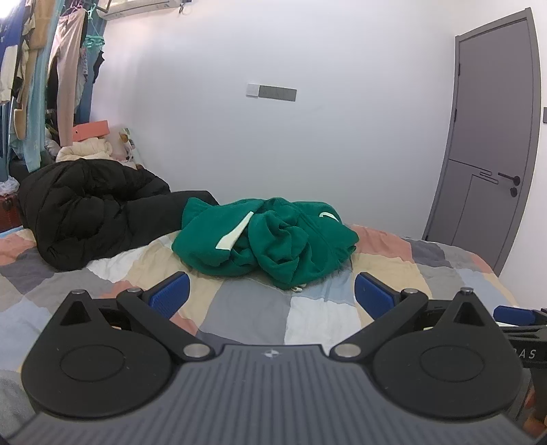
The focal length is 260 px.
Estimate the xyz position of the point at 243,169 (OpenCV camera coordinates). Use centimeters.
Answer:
(-21.8, -34.3, 177.6)

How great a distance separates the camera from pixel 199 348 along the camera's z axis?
6.2 centimetres

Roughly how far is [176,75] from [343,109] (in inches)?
47.56

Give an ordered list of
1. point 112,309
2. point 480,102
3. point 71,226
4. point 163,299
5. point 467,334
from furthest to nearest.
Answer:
point 480,102, point 71,226, point 163,299, point 112,309, point 467,334

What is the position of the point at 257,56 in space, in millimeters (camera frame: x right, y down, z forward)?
(-116, -1097, 1493)

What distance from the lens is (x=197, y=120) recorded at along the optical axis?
1.651 meters

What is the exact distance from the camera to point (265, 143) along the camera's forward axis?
1710 mm

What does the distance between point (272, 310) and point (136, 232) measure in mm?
392

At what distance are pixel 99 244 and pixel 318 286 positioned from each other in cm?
51.4

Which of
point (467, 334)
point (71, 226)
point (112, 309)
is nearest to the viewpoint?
point (467, 334)

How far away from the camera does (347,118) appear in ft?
5.380

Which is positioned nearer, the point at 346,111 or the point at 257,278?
the point at 257,278

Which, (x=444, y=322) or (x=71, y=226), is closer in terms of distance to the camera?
(x=444, y=322)

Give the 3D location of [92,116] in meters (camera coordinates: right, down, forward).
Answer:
(-1.527, -0.847, 1.613)

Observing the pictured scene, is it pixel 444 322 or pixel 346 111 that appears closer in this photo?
pixel 444 322

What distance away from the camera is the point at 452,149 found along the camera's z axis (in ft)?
5.180

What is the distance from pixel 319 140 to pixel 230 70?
0.791m

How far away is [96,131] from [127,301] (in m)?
1.965

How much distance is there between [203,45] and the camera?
4.763 feet

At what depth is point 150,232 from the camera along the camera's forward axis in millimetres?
612

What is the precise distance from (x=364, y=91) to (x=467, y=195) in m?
1.019

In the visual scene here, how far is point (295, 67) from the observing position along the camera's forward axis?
1.520 m

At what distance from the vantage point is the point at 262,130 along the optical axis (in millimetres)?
1678
